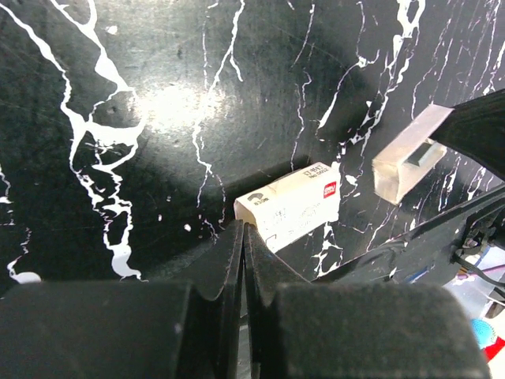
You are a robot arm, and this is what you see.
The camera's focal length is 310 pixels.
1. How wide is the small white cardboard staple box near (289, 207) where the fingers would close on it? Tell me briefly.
My estimate is 3.2 cm.
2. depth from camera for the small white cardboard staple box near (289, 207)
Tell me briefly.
Somewhere near 14.3 cm.
